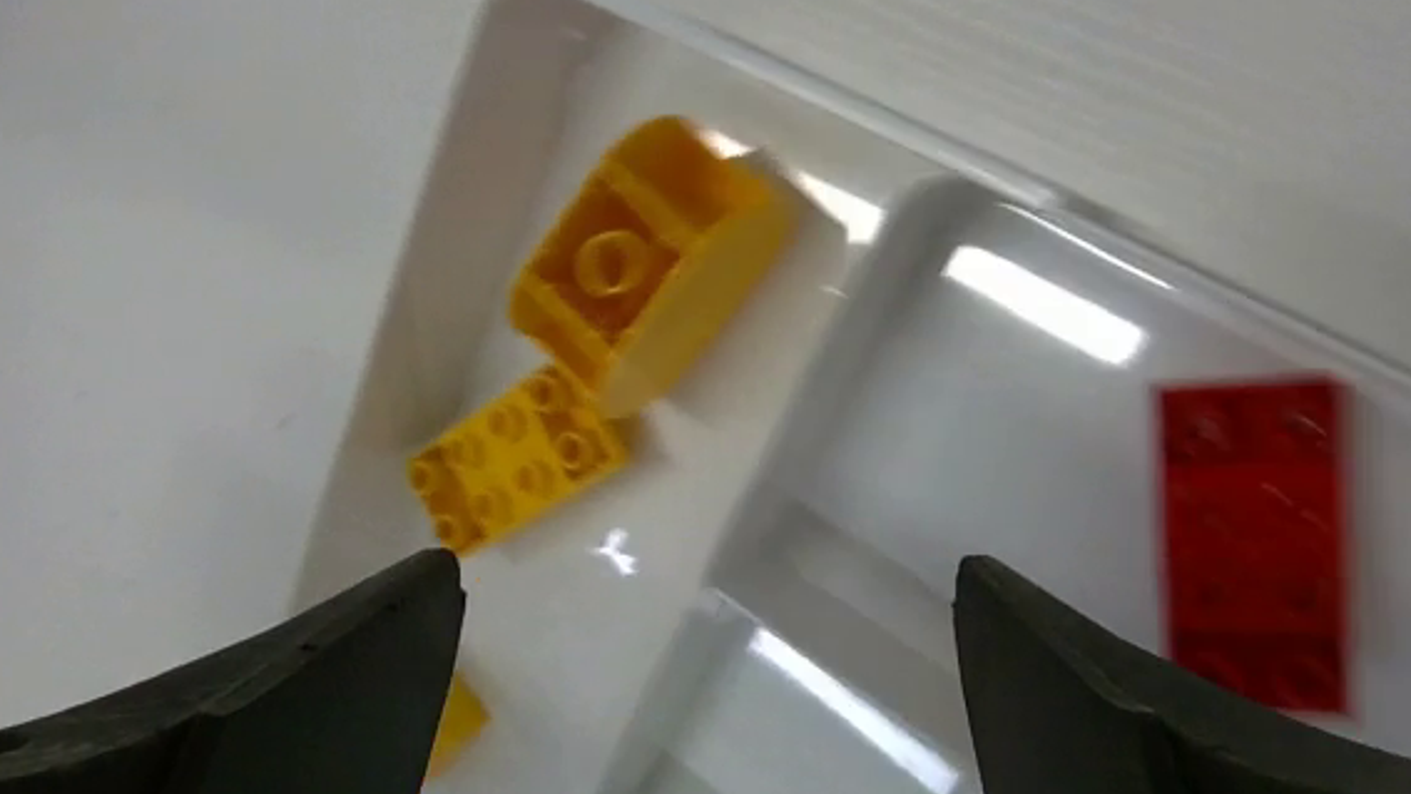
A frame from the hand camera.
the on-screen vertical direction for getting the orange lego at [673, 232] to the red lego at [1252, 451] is down
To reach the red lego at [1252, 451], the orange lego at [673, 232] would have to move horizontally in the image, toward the right.
